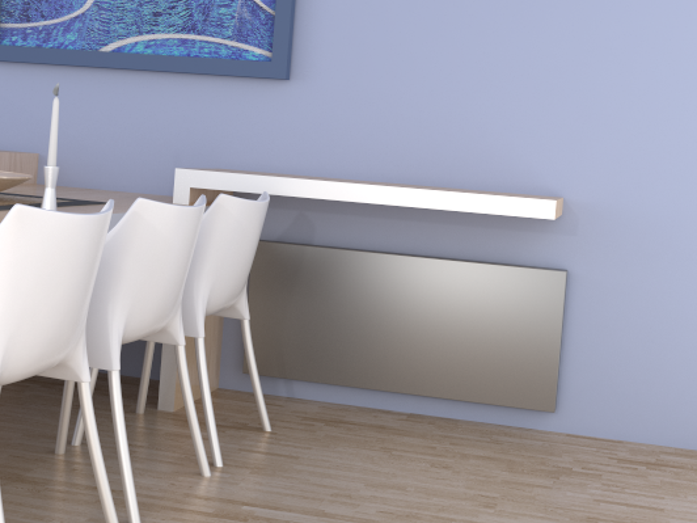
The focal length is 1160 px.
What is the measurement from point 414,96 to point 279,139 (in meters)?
0.54

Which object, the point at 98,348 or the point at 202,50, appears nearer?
the point at 98,348

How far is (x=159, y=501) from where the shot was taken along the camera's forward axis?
306 centimetres

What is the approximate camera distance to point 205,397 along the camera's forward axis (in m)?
3.43

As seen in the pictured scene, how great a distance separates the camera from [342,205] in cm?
433

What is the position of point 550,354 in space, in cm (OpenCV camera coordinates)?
(71, 33, 412)

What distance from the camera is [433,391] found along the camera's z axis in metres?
4.23

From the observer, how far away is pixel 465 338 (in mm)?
4181

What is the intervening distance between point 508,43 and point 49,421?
2.05m

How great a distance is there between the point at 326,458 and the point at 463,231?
1.06 metres

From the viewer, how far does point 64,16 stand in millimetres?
4460

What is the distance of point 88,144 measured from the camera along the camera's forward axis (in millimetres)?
4552

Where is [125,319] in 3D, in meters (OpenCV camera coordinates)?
(-0.55, 0.14, 2.89)

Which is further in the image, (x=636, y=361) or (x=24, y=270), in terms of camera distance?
(x=636, y=361)

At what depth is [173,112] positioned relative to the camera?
4459 mm

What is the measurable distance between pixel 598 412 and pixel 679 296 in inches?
19.7

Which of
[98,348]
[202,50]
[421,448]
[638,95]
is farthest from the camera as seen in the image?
[202,50]

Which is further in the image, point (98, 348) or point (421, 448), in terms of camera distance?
point (421, 448)

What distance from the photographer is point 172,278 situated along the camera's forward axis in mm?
3016

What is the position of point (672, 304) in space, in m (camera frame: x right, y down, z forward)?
(1.13, 0.15, 4.08)

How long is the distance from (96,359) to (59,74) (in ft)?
6.64

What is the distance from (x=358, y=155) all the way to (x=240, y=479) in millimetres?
1453

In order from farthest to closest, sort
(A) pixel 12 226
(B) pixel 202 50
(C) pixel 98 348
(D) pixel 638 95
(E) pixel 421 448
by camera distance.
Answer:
1. (B) pixel 202 50
2. (D) pixel 638 95
3. (E) pixel 421 448
4. (C) pixel 98 348
5. (A) pixel 12 226
